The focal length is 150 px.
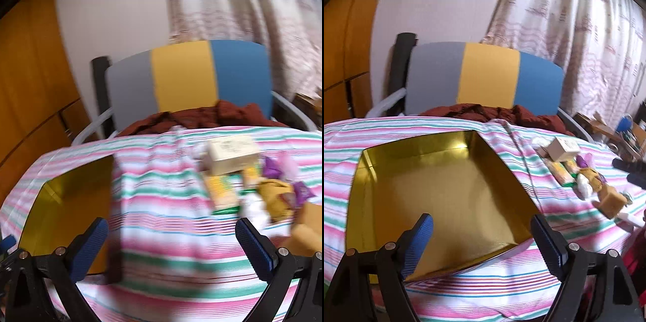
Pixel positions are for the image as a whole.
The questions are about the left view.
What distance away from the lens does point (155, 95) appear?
3.035 feet

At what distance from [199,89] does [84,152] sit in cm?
71.4

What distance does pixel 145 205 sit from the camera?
10.61 inches

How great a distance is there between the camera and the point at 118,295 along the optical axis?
15.0cm

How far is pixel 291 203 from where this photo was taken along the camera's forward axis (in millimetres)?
159

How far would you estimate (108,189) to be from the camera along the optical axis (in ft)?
1.128

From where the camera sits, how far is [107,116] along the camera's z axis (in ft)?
3.378

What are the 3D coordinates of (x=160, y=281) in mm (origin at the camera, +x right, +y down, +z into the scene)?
(-3, 161, 159)

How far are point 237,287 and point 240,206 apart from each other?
0.130m

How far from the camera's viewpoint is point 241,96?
0.771 metres

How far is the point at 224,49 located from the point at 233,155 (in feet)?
2.779

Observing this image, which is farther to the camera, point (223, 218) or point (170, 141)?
point (170, 141)

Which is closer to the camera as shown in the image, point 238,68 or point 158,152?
point 158,152

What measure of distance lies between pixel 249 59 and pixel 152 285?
1091 millimetres

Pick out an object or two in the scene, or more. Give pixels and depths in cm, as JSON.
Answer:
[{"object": "tray", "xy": [68, 197], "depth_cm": 37.2}, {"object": "cream box", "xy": [231, 154], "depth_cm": 23.9}, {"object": "mustard wrapper", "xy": [275, 195], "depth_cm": 18.1}]

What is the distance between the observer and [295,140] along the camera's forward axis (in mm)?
315

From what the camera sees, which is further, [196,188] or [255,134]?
[255,134]

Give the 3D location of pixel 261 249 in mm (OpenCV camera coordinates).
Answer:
(55, 48, 59)
